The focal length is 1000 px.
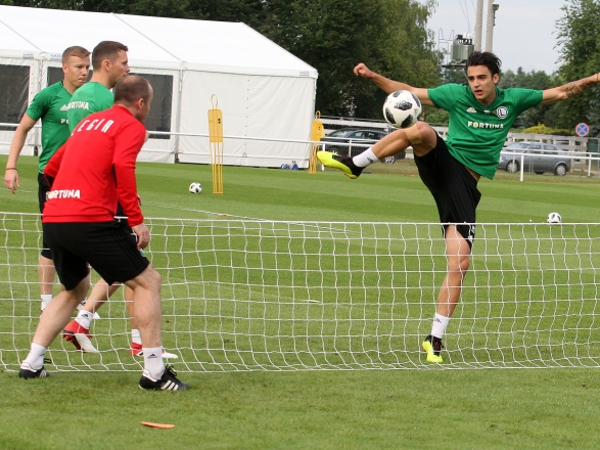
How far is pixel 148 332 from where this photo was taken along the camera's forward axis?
5862mm

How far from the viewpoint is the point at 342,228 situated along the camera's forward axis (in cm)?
1631

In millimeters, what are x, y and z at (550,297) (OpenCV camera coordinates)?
(2678, 771, 10696)

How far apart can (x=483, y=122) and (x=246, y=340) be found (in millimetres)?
2499

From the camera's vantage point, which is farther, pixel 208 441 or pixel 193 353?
pixel 193 353

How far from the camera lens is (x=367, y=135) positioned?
44.0 m

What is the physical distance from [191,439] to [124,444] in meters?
0.33

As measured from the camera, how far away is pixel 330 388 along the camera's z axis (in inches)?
240

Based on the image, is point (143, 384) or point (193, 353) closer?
point (143, 384)

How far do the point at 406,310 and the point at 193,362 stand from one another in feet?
10.1

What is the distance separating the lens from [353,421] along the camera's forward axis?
5.31 metres

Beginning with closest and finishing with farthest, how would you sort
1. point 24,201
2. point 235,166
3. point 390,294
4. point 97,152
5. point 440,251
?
point 97,152 → point 390,294 → point 440,251 → point 24,201 → point 235,166

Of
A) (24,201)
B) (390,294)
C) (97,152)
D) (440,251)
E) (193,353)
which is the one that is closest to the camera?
(97,152)

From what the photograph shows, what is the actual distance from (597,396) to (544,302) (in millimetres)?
3539

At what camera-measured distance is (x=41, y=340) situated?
6.01 m

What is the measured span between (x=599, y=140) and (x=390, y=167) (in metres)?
20.0

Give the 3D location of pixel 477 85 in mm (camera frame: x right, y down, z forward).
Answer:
(1378, -1081, 7758)

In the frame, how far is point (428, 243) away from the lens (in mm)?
14620

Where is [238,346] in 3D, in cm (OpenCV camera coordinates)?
(-45, 88, 733)

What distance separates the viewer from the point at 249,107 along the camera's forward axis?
110ft

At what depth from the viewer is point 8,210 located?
50.2ft

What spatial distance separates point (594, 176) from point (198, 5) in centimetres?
2452

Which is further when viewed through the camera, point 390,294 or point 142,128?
point 390,294
